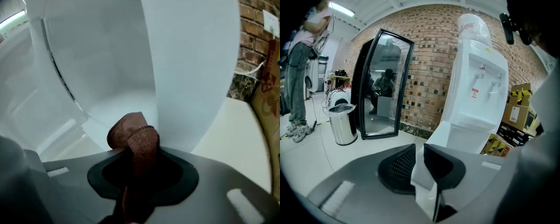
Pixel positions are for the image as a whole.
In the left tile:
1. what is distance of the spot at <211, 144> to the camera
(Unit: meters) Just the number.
0.142
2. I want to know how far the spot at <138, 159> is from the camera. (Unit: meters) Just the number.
0.090
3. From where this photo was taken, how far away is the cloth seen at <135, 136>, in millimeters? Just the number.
99
